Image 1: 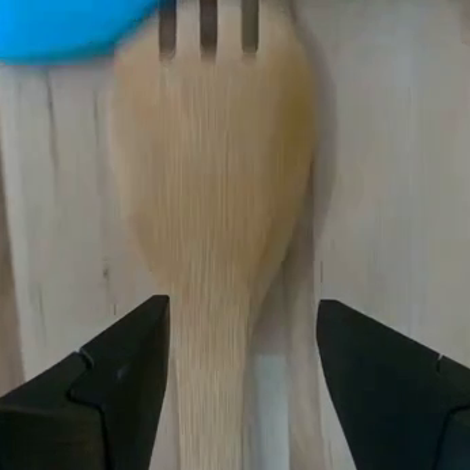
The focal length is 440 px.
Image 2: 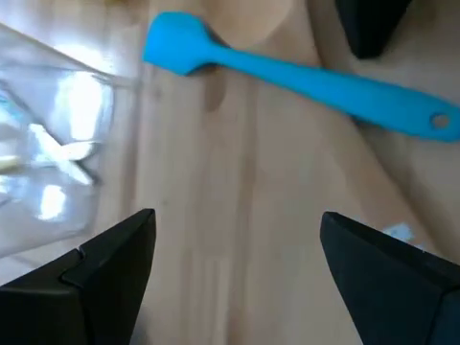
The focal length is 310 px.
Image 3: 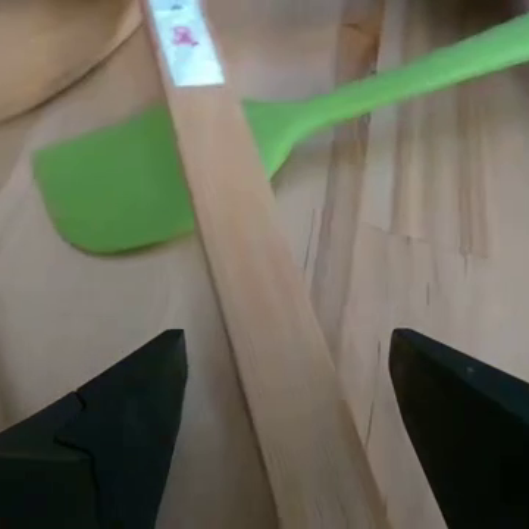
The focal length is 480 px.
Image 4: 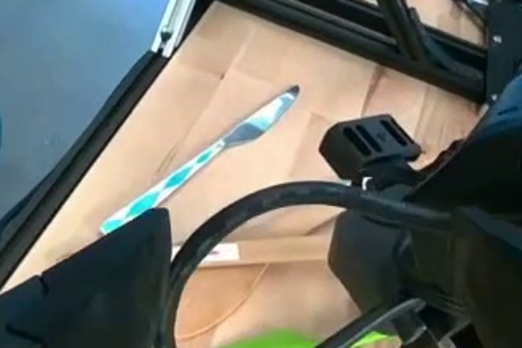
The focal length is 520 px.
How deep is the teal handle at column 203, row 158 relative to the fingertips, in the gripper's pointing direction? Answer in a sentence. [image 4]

Only counting the approach direction, the teal handle at column 203, row 158 is forward of the fingertip plane by 11.3 in.

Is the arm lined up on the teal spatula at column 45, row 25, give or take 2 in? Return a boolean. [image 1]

False

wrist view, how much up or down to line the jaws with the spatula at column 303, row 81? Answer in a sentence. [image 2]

The up/down offset of the spatula at column 303, row 81 from the tool axis, in the tool frame, is 1.8 in up.

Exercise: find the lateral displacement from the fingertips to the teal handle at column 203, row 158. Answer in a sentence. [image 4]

The left/right displacement of the teal handle at column 203, row 158 relative to the tool tip is 2.5 in to the left.

